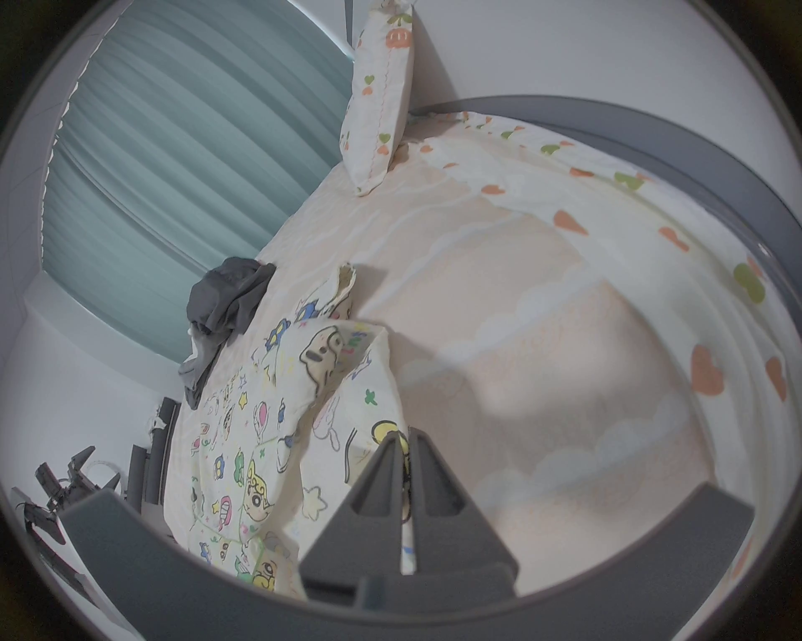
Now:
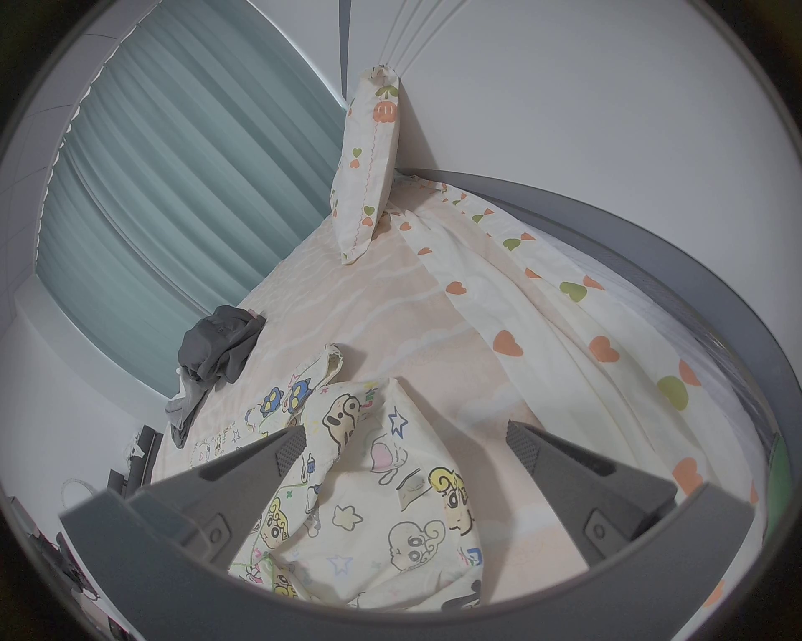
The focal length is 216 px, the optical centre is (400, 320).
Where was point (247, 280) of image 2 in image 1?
[258, 240]
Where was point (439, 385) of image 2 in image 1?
[487, 275]
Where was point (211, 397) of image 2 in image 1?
[223, 353]
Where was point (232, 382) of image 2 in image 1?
[243, 333]
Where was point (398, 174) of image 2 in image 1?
[412, 115]
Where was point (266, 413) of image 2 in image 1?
[270, 346]
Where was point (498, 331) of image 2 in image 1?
[555, 211]
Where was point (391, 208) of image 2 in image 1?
[408, 139]
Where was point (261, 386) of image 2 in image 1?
[269, 327]
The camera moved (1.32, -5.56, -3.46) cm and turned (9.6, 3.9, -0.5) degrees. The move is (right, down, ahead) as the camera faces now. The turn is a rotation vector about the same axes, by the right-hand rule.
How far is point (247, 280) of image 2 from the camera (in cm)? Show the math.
Same point in image 1: (258, 240)
Lens distortion: too large to triangulate
Depth ≈ 134.0 cm
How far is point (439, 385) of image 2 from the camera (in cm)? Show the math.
Same point in image 1: (487, 275)
Lens distortion: small
Corrected for the turn = (487, 275) rotated by (-9.6, -3.9, 0.5) degrees = (469, 313)
Parallax in y = 313 - 385 = -72 px
Pixels from centre = 313 - 320 = -7 px
Depth = (focal length * move down - pixels from centre * move ahead) / parallax = (216 * (-5.56) - (-7) * (-3.46)) / (-72) = (-1200.96 - 24.22) / (-72) = -1225.18 / (-72) = 17.0 cm
